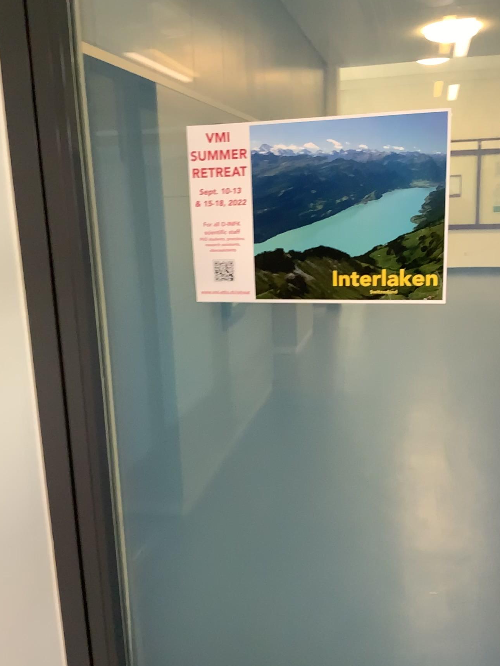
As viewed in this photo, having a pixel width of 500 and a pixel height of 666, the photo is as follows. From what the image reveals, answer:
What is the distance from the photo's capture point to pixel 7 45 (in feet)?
3.44

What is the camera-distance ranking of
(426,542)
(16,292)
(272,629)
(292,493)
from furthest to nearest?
(292,493), (426,542), (272,629), (16,292)

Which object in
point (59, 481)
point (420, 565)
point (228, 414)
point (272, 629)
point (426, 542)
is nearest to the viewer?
point (59, 481)

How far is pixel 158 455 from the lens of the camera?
3153mm

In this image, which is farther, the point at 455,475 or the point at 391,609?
the point at 455,475

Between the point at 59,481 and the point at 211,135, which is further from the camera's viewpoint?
the point at 59,481

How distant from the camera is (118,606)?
1.26 meters

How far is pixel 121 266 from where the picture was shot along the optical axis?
2.95 meters

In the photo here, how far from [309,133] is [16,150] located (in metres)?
0.51

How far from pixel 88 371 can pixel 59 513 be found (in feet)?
0.97

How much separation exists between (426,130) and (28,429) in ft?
2.84

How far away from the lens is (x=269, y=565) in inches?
107

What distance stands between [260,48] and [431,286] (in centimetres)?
399

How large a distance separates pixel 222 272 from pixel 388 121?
14.3 inches

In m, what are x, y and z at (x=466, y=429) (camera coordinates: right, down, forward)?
(1.44, 0.64, 4.14)

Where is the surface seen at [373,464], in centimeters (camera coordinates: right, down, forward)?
(73, 77, 368)

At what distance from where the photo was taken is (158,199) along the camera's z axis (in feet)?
9.38

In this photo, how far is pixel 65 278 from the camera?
3.62 ft

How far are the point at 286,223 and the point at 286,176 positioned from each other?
75 mm

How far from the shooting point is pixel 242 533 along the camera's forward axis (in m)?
2.97

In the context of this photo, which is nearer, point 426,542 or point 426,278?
point 426,278

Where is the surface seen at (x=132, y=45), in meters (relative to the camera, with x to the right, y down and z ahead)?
(-0.48, -1.17, 2.51)

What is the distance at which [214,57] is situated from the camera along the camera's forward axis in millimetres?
3507
